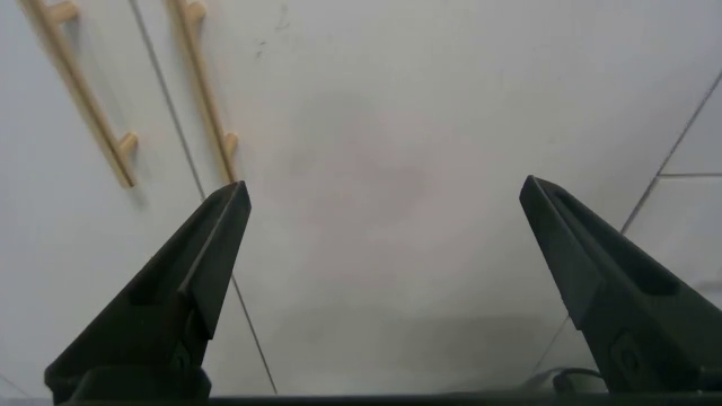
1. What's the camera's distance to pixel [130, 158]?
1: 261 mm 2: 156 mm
1
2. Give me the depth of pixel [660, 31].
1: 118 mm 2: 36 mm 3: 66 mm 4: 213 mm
4
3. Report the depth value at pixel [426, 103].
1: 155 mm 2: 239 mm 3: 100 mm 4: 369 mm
2
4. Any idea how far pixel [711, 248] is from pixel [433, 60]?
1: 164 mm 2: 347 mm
2
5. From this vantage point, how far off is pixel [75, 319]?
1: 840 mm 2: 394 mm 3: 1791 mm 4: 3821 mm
2
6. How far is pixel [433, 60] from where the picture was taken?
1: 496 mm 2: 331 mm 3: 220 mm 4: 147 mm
3
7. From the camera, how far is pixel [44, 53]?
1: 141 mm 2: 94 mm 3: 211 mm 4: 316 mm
3
